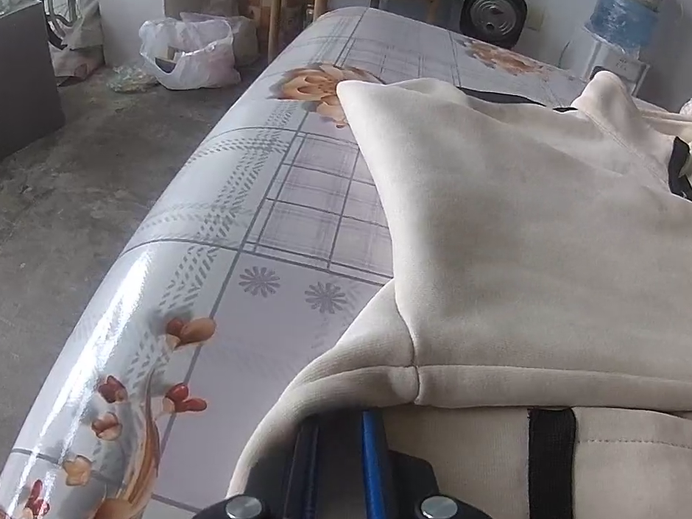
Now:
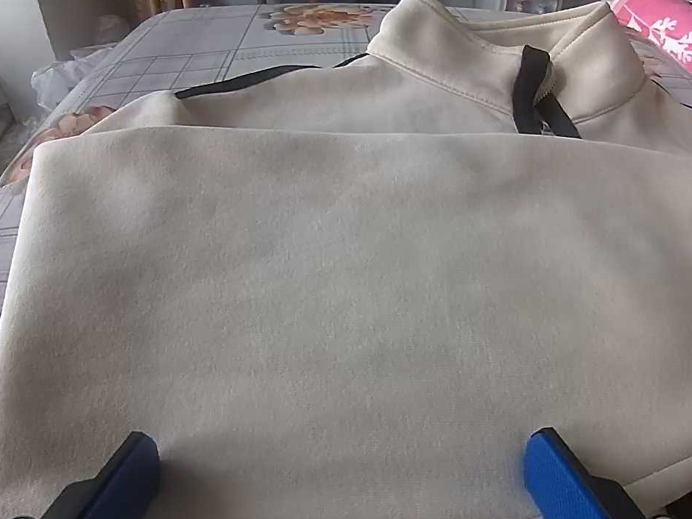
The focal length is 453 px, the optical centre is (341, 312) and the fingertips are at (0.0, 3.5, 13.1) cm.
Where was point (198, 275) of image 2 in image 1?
[533, 217]
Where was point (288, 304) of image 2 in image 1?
[589, 253]
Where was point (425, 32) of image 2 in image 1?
[617, 106]
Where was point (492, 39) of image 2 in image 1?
[651, 124]
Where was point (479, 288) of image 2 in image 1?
[675, 276]
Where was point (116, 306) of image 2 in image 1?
[492, 218]
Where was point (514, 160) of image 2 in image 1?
[679, 210]
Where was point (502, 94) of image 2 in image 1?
[663, 167]
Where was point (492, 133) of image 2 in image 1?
[666, 191]
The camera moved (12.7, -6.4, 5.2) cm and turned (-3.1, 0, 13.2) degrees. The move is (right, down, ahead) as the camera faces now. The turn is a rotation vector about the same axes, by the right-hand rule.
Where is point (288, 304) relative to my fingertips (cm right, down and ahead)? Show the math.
Match in image 1: (589, 253)
Lens distortion: too large to triangulate
Depth by eye: about 14.1 cm
Right of the camera = (x - centre x) * depth / focal length = (288 - 341) * 14.1 / 453 = -1.6 cm
Down from the camera = (y - centre y) * depth / focal length = (304 - 312) * 14.1 / 453 = -0.2 cm
Offset = (right, down, depth) - fingertips = (-1.6, -0.2, 14.1) - (0.0, 3.5, 13.1) = (-1.6, -3.7, 1.0) cm
Would the fingertips close on that exact spot? no
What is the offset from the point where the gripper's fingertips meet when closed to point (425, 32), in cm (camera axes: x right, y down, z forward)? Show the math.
Match in image 1: (617, 106)
Lens distortion: too large to triangulate
Depth by eye: about 22.8 cm
Right of the camera: about 5.0 cm
Down from the camera: about -16.6 cm
Offset = (right, down, depth) - fingertips = (5.0, -16.6, 22.8) - (0.0, 3.5, 13.1) = (5.0, -20.1, 9.7) cm
Would the fingertips close on that exact spot? no
